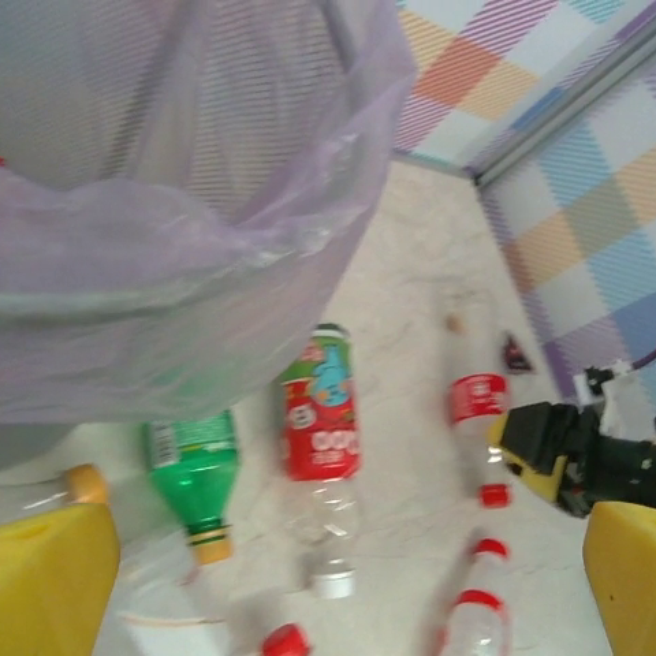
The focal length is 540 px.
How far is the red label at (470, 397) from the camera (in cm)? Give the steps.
Real size ≈ 5.8 cm
Edge pixels: (451, 401), (506, 391)
Apparent size = sqrt((506 - 451)^2 + (401 - 391)^2) = 56 px
Depth = focal length * real size / apparent size = 540 * 5.8 / 56 = 55.9 cm
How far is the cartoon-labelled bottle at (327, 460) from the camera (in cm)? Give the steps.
Real size ≈ 5.8 cm
Edge pixels: (284, 462), (359, 460)
Apparent size = sqrt((359 - 284)^2 + (462 - 460)^2) = 75 px
Depth = focal length * real size / apparent size = 540 * 5.8 / 75 = 41.8 cm
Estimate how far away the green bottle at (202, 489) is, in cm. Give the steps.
Real size ≈ 4.5 cm
Edge pixels: (163, 495), (233, 485)
Apparent size = sqrt((233 - 163)^2 + (495 - 485)^2) = 71 px
Depth = focal length * real size / apparent size = 540 * 4.5 / 71 = 34.2 cm
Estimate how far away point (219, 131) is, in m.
0.281
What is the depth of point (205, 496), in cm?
34.8
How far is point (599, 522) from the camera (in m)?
0.089
